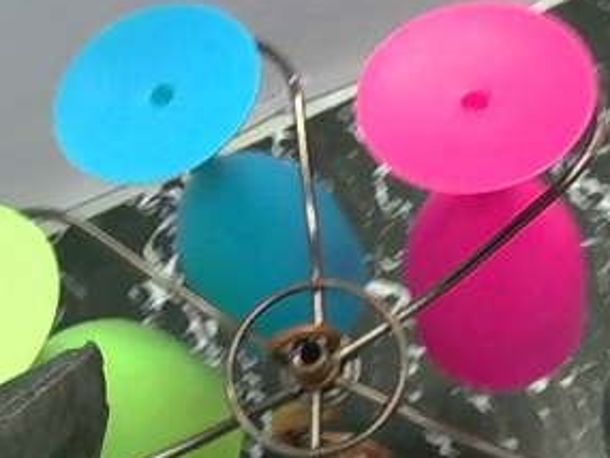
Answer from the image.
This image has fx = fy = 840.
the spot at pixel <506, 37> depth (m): 0.273
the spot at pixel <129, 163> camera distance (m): 0.283
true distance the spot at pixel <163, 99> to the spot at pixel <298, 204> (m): 0.080
